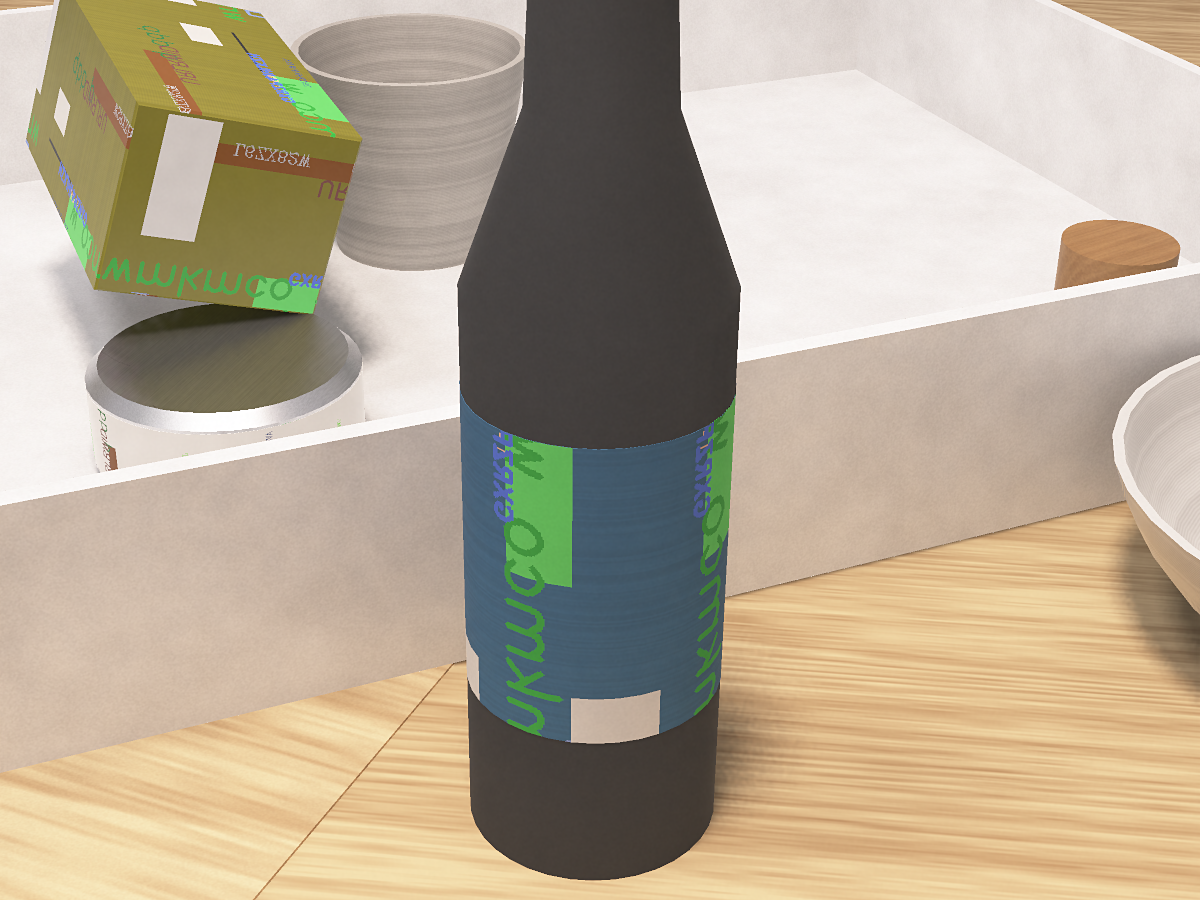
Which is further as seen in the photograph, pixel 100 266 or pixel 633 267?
pixel 100 266

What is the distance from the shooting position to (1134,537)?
1.921 ft

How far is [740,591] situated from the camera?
55.4 centimetres

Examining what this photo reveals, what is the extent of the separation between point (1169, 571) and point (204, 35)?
35.8 cm

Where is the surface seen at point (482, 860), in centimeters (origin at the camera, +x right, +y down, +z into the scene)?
(-2.8, 9.7, 45.5)

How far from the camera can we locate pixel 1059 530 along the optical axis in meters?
0.589

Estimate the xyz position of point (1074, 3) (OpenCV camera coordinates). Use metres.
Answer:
(0.266, -0.250, 1.083)

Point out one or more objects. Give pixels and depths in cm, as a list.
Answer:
- box [190, 153]: 58.1 cm
- can [218, 383]: 58.2 cm

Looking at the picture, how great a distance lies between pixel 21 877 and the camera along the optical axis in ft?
1.466

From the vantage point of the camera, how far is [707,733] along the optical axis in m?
0.449

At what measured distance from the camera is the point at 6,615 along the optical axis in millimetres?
461

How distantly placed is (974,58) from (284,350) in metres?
0.403

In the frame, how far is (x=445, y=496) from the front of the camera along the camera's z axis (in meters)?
0.497

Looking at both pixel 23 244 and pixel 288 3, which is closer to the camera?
pixel 23 244

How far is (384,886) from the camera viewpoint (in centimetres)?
44.7

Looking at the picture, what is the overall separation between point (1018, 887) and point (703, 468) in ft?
0.429

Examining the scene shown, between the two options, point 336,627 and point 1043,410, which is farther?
point 1043,410

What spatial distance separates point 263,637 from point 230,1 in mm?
408
